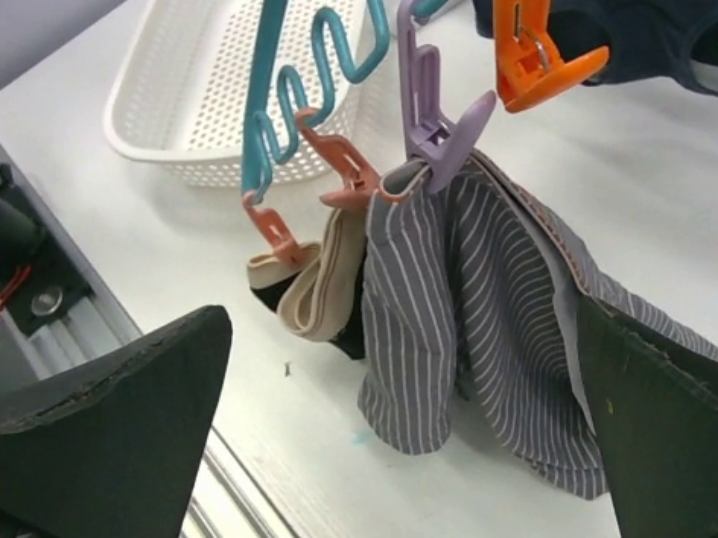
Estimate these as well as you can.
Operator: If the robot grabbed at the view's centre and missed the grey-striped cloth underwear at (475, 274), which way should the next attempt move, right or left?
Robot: right
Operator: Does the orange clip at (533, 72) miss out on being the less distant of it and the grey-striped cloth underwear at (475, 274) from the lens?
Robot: no
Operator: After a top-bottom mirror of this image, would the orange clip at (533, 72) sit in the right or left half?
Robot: right
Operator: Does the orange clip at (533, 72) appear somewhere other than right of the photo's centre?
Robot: no
